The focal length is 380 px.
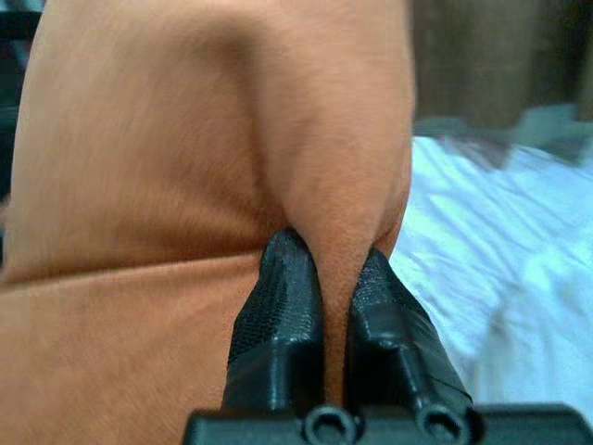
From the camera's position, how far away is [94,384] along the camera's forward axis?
0.093 meters

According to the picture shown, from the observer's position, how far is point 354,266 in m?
0.068

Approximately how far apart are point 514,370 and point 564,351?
6.0 centimetres

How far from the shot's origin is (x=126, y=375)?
92 mm

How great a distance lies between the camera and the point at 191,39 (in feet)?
0.288

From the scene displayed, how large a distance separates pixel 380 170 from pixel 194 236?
55mm

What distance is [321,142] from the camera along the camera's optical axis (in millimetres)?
78

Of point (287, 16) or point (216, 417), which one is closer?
point (216, 417)

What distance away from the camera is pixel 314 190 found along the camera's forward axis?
2.95 inches

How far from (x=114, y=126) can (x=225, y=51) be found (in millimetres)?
38

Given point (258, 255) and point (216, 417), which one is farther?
point (258, 255)

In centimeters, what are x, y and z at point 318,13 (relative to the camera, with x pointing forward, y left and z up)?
(8.7, -0.5, 4.8)

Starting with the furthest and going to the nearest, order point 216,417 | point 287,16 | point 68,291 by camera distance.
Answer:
point 68,291, point 287,16, point 216,417

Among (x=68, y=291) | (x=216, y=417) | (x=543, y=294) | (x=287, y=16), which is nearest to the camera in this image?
(x=216, y=417)

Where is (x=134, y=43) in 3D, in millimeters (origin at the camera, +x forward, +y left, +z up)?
(95, 41, 45)

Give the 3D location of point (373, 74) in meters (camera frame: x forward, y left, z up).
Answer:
(0.085, -0.017, 0.033)

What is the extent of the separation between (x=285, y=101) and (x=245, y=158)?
0.74 inches

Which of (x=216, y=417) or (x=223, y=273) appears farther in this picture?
(x=223, y=273)

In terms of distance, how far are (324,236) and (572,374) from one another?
0.369m

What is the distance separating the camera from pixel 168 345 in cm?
9.3

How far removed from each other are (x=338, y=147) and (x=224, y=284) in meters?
0.048

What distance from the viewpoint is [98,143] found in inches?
4.03

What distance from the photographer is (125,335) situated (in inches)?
3.84
